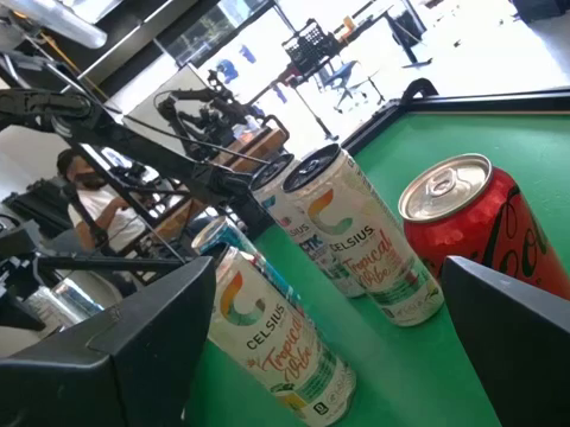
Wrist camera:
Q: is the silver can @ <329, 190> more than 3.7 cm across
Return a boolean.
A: True
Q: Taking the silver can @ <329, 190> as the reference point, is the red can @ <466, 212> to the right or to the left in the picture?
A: Right.
